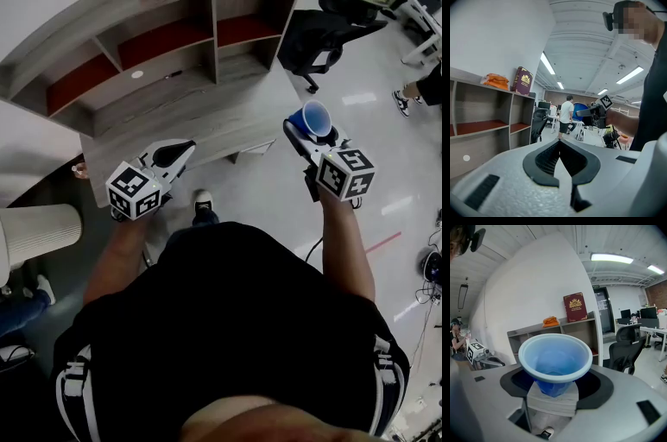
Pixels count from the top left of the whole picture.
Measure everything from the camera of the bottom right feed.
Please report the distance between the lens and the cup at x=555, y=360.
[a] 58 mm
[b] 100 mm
b
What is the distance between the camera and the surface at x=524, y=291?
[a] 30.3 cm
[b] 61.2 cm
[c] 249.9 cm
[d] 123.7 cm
b
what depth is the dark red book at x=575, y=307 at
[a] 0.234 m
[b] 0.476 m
b
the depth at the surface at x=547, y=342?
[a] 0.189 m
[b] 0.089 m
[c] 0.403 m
b
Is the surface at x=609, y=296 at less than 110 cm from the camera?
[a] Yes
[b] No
b
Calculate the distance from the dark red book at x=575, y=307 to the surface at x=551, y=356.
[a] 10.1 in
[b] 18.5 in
b
